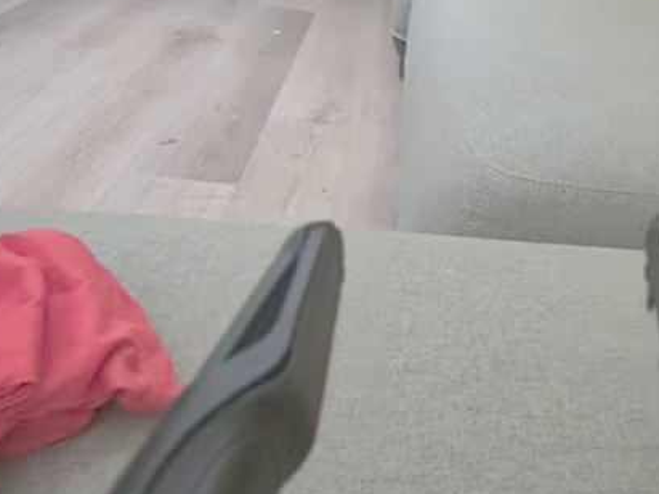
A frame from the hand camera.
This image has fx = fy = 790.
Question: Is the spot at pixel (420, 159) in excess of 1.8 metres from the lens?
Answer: No

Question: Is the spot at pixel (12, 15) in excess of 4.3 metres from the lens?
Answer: No

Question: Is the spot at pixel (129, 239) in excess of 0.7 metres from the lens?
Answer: No

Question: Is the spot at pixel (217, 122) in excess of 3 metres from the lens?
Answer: No

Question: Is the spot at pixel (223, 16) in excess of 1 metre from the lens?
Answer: Yes

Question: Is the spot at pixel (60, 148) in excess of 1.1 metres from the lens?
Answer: Yes

